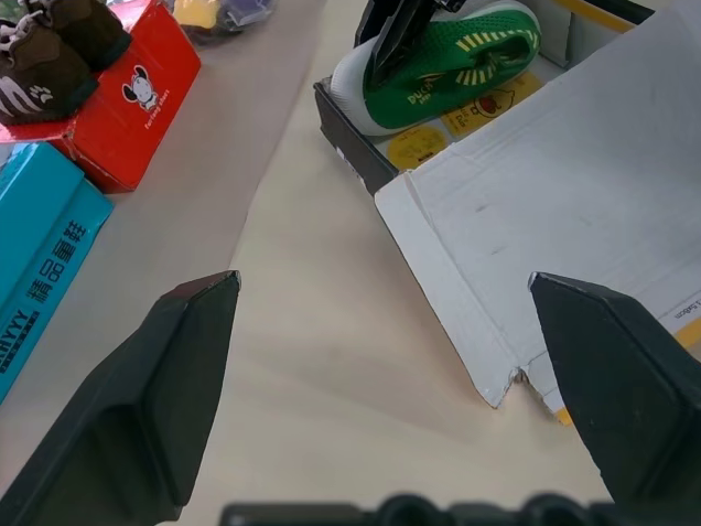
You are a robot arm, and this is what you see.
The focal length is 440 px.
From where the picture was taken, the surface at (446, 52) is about 26 centimetres away.
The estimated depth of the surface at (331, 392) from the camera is 23 centimetres.
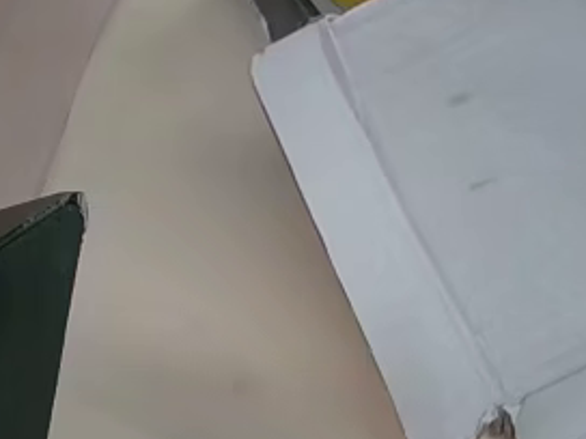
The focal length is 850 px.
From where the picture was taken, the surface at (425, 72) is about 22 centimetres away.
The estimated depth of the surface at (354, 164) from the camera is 22 centimetres.
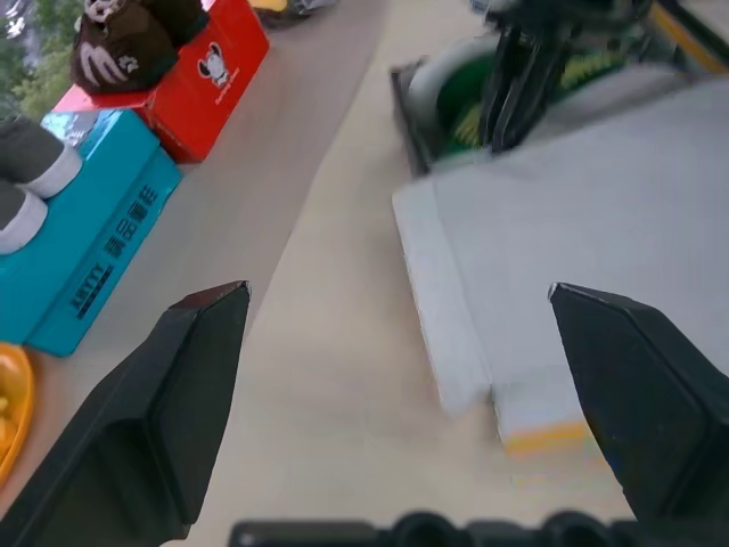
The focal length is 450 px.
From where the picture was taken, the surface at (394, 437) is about 22 centimetres away.
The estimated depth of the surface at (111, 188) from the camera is 36 centimetres.
